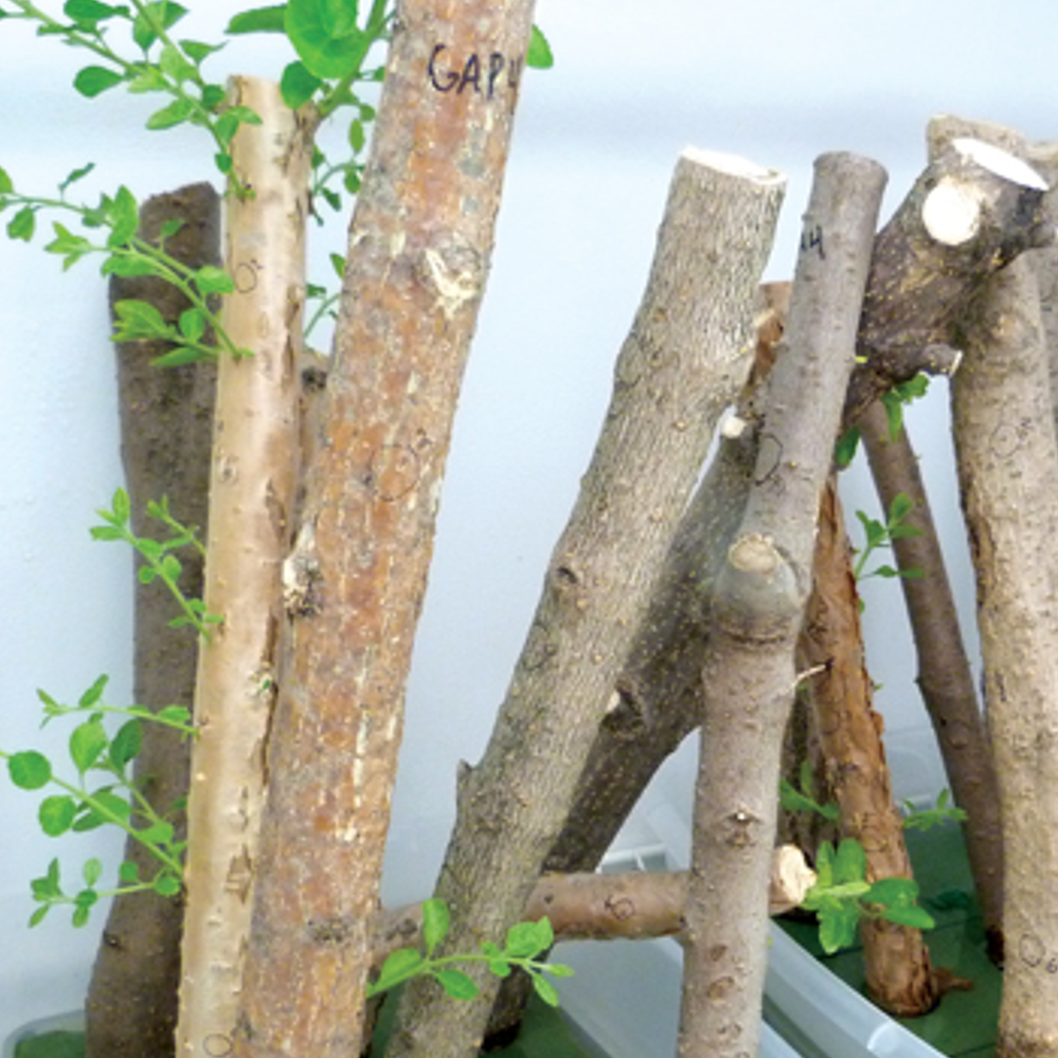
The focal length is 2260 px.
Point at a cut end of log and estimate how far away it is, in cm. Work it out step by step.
Pixel: (733, 164)
Endpoints: (681, 152), (784, 179)
Span in pixels = √((784 − 681)² + (179 − 152)²) = 106 px
True span ≈ 3.7 cm
Distance from the camera = focal length × true span / span in pixels = 2260 × 3.7 / 106 = 78.9 cm
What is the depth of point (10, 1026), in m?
1.026
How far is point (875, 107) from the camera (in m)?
1.126
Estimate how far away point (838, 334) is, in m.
0.850
